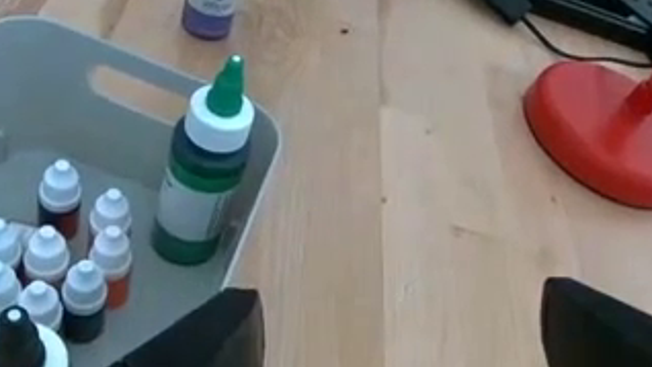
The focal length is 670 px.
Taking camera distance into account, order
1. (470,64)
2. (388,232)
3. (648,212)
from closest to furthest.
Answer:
(388,232)
(648,212)
(470,64)

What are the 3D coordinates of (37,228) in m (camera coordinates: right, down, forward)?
(-0.129, 0.020, 0.297)

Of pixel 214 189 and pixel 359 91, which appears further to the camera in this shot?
pixel 359 91

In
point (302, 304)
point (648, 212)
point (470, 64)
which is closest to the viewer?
point (302, 304)

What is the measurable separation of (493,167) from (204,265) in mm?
227

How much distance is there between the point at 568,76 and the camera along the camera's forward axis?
20.84 inches

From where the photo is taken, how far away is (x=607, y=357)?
0.083 m

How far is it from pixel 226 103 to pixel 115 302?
0.107m

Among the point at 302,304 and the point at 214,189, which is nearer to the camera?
the point at 214,189

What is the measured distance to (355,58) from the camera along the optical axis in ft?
1.641

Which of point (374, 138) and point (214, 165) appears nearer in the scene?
point (214, 165)

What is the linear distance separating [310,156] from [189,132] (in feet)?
0.477

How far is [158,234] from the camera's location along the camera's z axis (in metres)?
0.323

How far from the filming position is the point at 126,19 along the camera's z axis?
0.444m

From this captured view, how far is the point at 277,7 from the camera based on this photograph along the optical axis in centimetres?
51.1

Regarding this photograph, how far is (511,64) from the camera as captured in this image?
56.6 centimetres

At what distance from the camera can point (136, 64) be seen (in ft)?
1.011

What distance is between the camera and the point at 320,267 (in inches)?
14.08

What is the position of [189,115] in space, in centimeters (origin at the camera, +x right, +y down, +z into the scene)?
(-5.6, -2.8, 27.3)

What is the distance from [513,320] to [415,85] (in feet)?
0.661

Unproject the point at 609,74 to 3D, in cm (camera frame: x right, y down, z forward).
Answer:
(24.0, -9.2, 55.3)

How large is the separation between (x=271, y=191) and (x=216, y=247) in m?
0.058

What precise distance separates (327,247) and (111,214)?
125 mm
